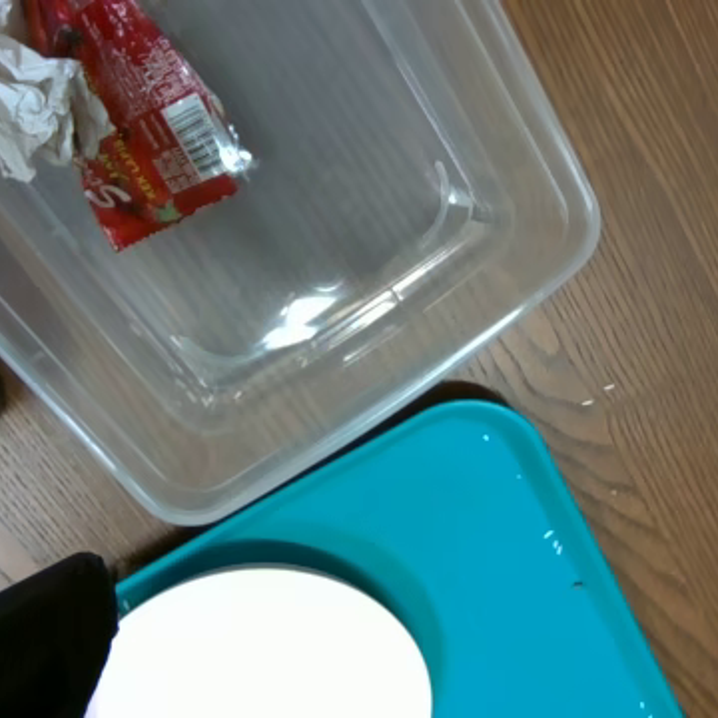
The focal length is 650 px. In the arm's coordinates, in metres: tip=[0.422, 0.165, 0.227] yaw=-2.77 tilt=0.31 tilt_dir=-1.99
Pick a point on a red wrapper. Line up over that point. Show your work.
Red wrapper: pixel (168, 166)
Where the gripper would land: (319, 318)
Gap right in the image ≈ -0.060 m
Gap up in the image ≈ 0.069 m
Image right, in the arm's axes = (cos(yaw), sin(yaw)) = (cos(-2.77), sin(-2.77)) = (-0.932, -0.363)
Image up, in the arm's axes = (-sin(yaw), cos(yaw)) = (0.363, -0.932)
Move = gap right × image right + gap up × image up = -0.060 × (-0.932, -0.363) + 0.069 × (0.363, -0.932) = (0.081, -0.043) m
Target = tip + move = (0.422, 0.165) + (0.081, -0.043) = (0.503, 0.122) m
Distance to move = √(0.081² + (-0.043)²) = 0.092 m
Lined up already (within 0.02 m)? 0.092 ≥ 0.02, so no
